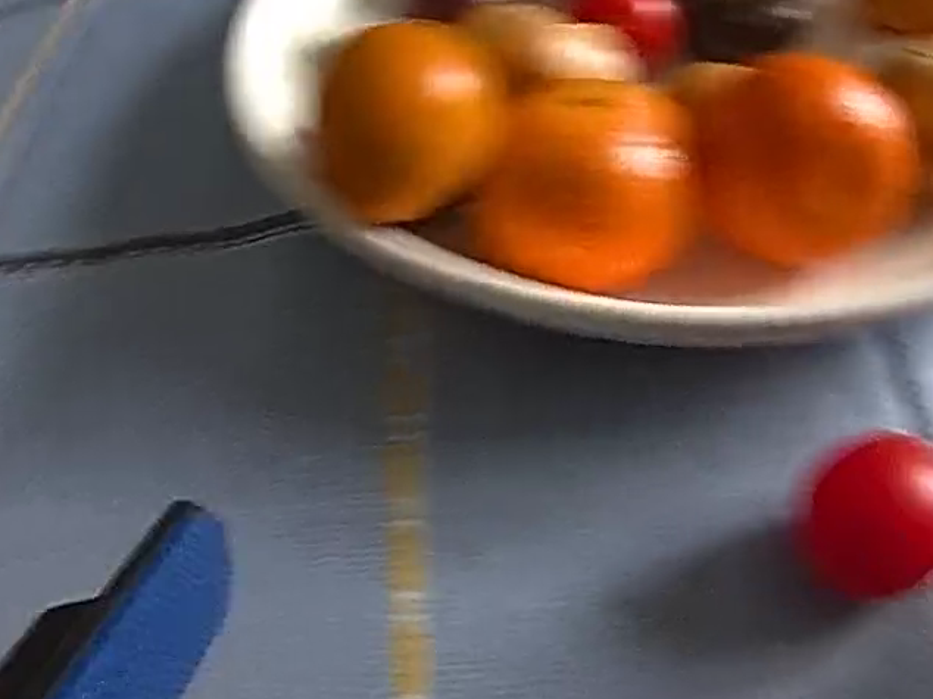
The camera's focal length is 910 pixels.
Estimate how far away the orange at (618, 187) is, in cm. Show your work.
Physical size ~ 4.1 cm
Edge pixels: (490, 177), (694, 194)
Apparent size = sqrt((694 - 490)**2 + (194 - 177)**2) = 205 px
Distance = focal length * physical size / apparent size = 910 * 4.1 / 205 = 18.2 cm
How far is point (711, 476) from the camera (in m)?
0.180
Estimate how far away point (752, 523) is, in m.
0.172
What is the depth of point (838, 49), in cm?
26.7
